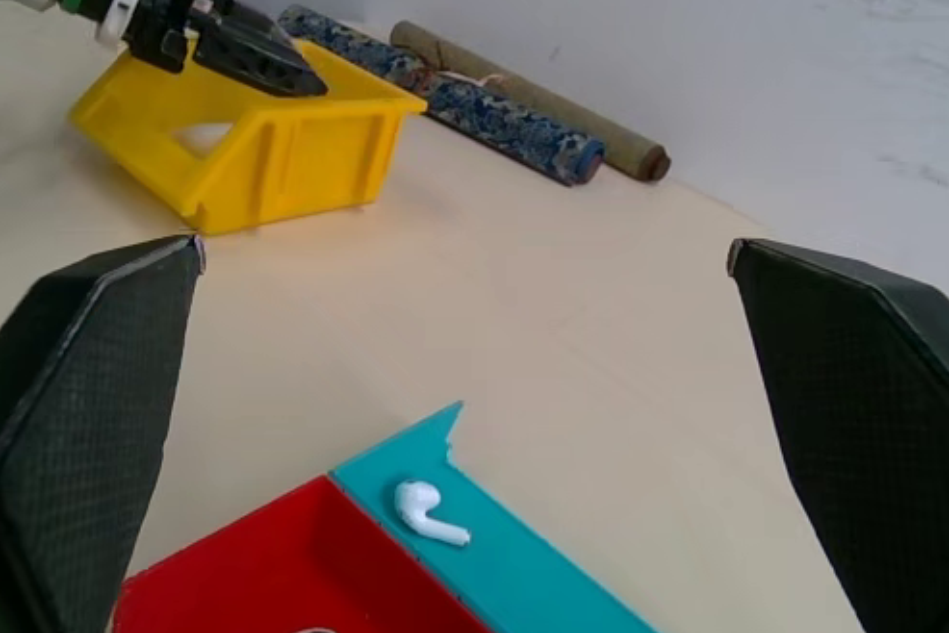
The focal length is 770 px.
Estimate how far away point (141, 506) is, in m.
0.078
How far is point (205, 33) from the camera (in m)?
0.398
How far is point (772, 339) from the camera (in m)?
0.090
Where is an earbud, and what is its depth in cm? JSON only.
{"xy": [418, 497], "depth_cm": 27.9}
